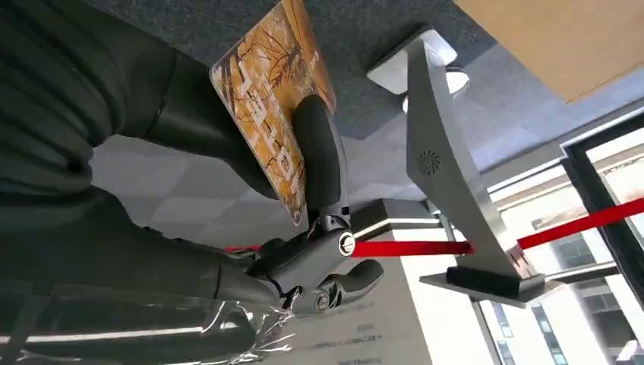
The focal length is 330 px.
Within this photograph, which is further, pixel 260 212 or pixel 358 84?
pixel 260 212

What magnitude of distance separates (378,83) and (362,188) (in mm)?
1545

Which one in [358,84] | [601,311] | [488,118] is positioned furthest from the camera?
[601,311]

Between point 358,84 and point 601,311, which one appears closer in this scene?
point 358,84

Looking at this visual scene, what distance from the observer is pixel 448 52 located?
1439 millimetres

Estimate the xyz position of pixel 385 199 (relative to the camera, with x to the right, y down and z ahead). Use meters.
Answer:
(0.663, 0.156, 3.472)

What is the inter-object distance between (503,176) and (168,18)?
324.7 cm

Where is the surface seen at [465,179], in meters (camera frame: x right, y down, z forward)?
(0.504, -0.018, 1.153)

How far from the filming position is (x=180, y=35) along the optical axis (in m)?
1.108

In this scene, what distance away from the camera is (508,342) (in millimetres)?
3528

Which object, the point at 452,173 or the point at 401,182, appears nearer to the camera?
the point at 452,173

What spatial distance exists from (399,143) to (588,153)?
208.5cm

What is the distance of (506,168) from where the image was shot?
3285 millimetres

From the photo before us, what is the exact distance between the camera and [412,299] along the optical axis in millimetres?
3153

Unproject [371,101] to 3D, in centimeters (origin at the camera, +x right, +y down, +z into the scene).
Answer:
(26.1, -44.3, 174.8)

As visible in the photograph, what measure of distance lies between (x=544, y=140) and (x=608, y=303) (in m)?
1.600

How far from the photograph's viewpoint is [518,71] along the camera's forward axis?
5.881ft

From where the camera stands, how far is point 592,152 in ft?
9.962

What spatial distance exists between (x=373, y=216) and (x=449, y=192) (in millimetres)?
2301

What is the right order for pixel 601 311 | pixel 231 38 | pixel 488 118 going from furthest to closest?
pixel 601 311, pixel 488 118, pixel 231 38

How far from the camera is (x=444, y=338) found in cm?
321.0

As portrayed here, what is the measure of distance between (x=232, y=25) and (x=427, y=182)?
0.901 metres

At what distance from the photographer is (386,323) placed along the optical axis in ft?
10.840
